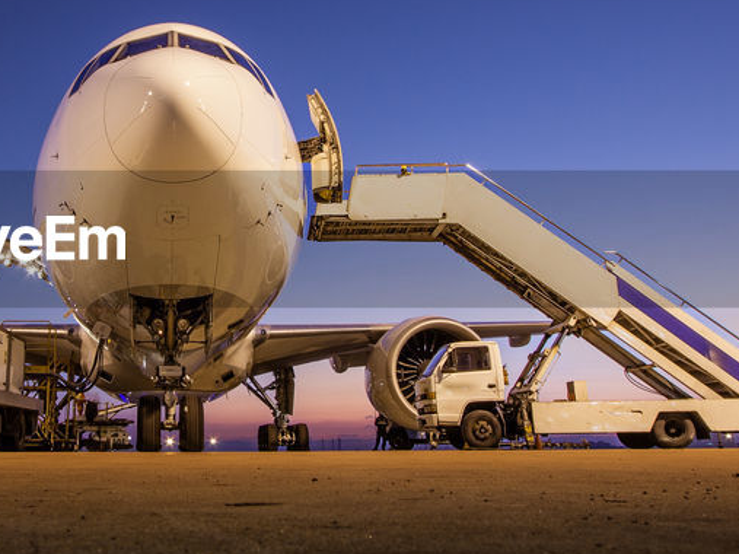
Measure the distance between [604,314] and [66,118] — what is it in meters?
10.1

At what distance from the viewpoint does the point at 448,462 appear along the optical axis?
27.9ft

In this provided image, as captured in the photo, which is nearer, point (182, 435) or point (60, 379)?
point (182, 435)

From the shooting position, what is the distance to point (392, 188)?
1465 cm

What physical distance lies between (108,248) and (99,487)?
3.82m

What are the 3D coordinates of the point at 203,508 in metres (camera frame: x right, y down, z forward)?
(-0.77, 1.04, 3.72)

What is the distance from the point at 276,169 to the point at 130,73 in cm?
184

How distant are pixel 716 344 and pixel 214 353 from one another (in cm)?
902

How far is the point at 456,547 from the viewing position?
8.72ft

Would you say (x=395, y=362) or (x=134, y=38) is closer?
(x=134, y=38)

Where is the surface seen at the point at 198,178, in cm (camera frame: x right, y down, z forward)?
(-163, -92, 766)

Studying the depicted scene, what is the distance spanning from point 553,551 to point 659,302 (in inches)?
536

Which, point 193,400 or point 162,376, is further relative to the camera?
point 193,400

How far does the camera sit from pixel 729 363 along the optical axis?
1552 cm

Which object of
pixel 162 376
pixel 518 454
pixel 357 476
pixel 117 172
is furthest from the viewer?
pixel 518 454

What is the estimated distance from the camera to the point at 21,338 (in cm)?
1711

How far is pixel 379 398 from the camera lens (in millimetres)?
13750

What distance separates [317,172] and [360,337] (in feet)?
20.8

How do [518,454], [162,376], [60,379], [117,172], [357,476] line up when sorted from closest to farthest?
[357,476]
[117,172]
[162,376]
[518,454]
[60,379]

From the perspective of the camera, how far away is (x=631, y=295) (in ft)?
51.0

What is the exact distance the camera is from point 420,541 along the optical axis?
2790 millimetres

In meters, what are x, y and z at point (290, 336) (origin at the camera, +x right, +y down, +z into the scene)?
(-1.62, 1.13, 16.13)

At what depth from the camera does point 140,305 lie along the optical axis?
9.16m
